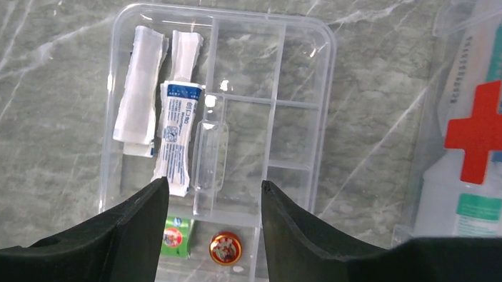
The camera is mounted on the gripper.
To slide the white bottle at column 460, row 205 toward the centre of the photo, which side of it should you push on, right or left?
Right
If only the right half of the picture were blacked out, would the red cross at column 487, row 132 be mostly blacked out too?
Yes
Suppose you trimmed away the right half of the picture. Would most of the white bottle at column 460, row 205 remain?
No
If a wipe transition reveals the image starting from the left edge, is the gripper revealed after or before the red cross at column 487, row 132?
Before
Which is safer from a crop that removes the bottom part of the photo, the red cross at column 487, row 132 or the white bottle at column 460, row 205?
The red cross
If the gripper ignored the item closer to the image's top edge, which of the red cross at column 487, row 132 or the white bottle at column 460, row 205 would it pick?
The white bottle
